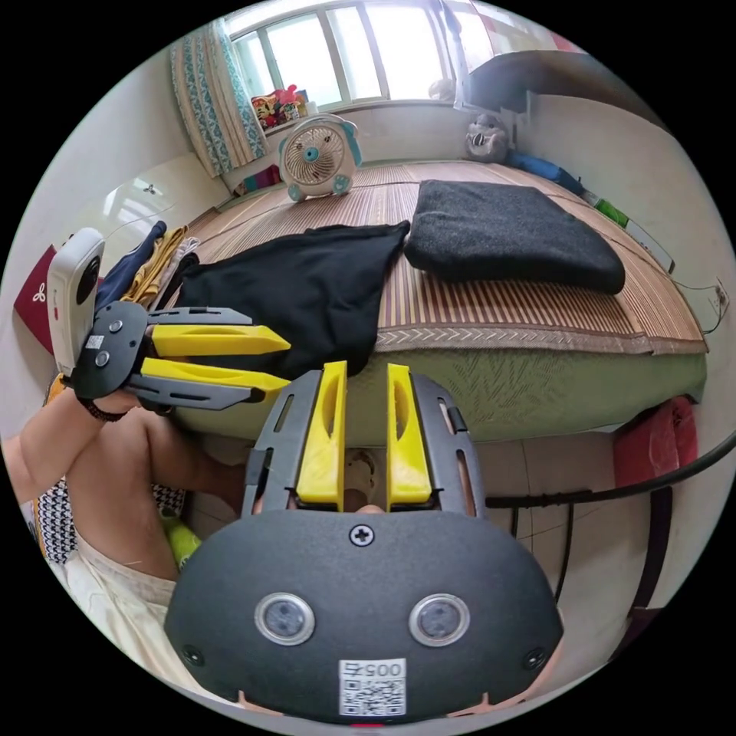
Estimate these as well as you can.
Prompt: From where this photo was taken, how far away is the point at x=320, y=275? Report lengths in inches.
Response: Roughly 11.8 inches.

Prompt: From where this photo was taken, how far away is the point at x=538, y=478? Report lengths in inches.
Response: Roughly 20.8 inches.

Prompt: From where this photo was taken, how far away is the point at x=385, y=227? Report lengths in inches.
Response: Roughly 13.4 inches.

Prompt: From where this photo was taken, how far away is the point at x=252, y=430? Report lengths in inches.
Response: Roughly 12.9 inches.

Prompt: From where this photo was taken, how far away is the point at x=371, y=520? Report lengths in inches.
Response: Roughly 1.9 inches.

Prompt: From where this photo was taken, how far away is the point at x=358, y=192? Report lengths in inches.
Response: Roughly 23.2 inches.

